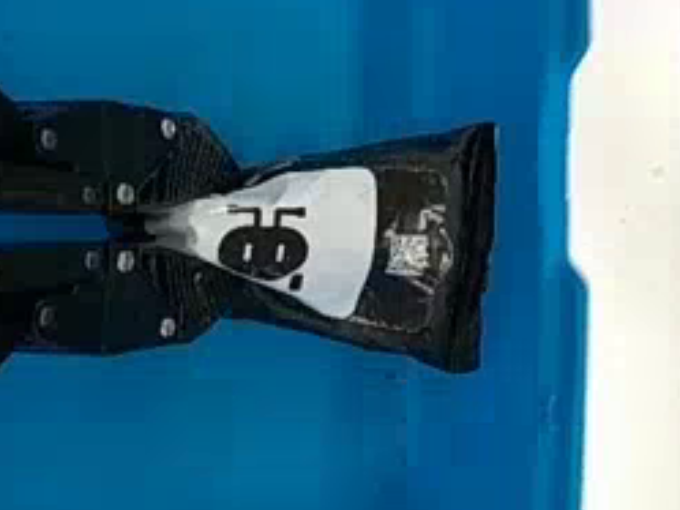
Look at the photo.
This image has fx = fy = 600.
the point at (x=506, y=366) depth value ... 21.6 cm.
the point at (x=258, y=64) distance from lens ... 23.0 cm.
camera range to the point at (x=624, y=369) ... 31.4 cm.
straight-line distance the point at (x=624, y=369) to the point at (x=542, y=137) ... 17.1 cm.
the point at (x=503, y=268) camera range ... 22.0 cm.
